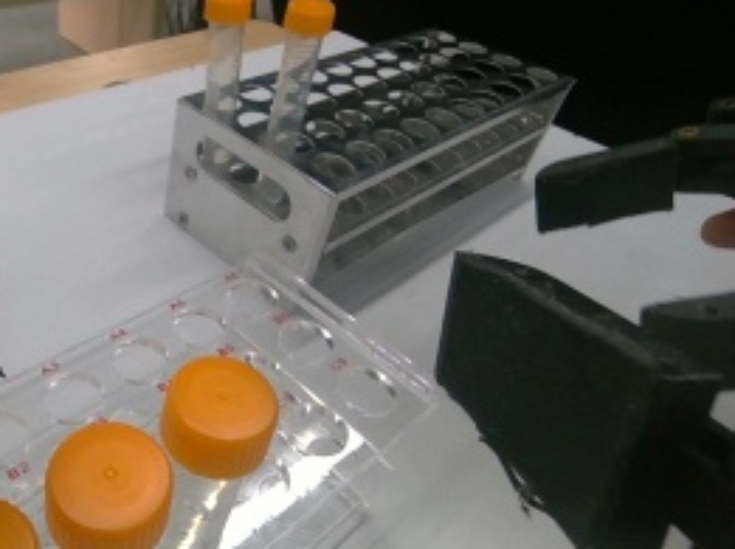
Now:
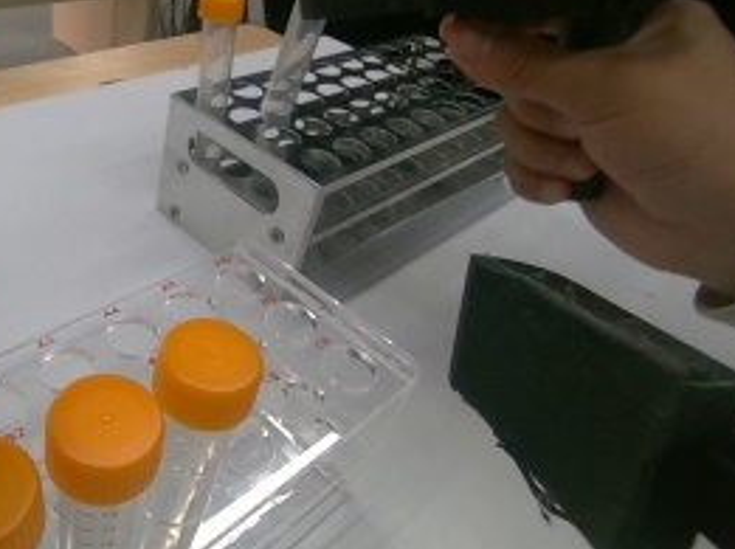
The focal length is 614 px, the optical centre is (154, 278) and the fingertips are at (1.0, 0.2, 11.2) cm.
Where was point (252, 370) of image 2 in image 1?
[265, 413]
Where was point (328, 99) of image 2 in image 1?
[339, 100]
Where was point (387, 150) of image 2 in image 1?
[402, 153]
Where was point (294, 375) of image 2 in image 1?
[310, 399]
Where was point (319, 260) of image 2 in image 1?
[333, 266]
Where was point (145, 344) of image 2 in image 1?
[153, 368]
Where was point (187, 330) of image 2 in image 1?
[196, 370]
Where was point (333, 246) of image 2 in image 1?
[347, 252]
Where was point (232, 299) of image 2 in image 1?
[243, 318]
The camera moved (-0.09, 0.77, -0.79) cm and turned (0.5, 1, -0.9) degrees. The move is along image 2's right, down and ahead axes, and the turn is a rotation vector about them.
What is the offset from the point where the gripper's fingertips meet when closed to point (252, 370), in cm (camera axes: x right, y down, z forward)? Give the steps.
Same point in image 1: (265, 413)
Lens distortion: small
With the camera's turn undone = (265, 413) rotated by (-0.5, -1, 0.9) degrees = (252, 420)
Shift in y = 420 − 370 = 50 px
Pixels from centre = 420 − 278 = 142 px
Depth = (focal length × move down − pixels from centre × move ahead) ÷ shift = (614 × 0.77 − 142 × (-0.79)) ÷ 50 = (472.78 − (-112.18)) ÷ 50 = 584.96 ÷ 50 = 11.7 cm
Right of the camera = (x − centre x) × depth ÷ focal length = (252 − 154) × 11.7 ÷ 614 = 1.9 cm
Down from the camera = (y − centre y) × depth ÷ focal length = (370 − 278) × 11.7 ÷ 614 = 1.8 cm
Offset = (right, down, depth) − fingertips = (1.9, 1.8, 11.7) − (1.0, 0.2, 11.2) = (0.9, 1.6, 0.5) cm
Would the fingertips close on that exact spot? maybe
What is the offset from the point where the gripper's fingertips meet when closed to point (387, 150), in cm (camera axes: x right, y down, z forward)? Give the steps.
Same point in image 1: (402, 153)
Lens distortion: small
With the camera's turn undone = (402, 153) rotated by (-0.5, -1, 0.9) degrees = (391, 163)
Shift in y = 163 − 150 = 13 px
Pixels from centre = 163 − 278 = -115 px
Depth = (focal length × move down − pixels from centre × move ahead) ÷ shift = (614 × 0.77 − (-115) × (-0.79)) ÷ 13 = (472.78 − 90.85) ÷ 13 = 381.93 ÷ 13 = 29.4 cm
Right of the camera = (x − centre x) × depth ÷ focal length = (387 − 154) × 29.4 ÷ 614 = 11.2 cm
Down from the camera = (y − centre y) × depth ÷ focal length = (150 − 278) × 29.4 ÷ 614 = -6.1 cm
Offset = (right, down, depth) − fingertips = (11.2, -6.1, 29.4) − (1.0, 0.2, 11.2) = (10.2, -6.3, 18.2) cm
Would the fingertips close on that exact spot? no
